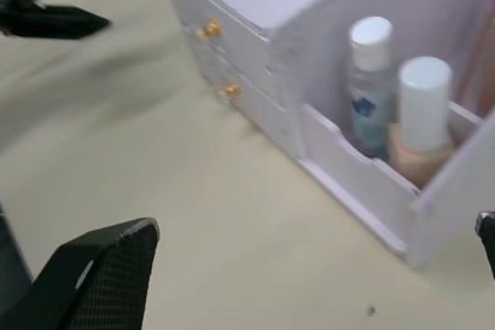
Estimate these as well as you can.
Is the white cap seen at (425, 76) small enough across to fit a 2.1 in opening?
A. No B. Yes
B. Yes

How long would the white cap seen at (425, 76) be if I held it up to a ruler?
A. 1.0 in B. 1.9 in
B. 1.9 in

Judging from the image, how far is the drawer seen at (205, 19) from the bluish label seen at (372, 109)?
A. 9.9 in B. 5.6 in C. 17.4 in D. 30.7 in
B. 5.6 in

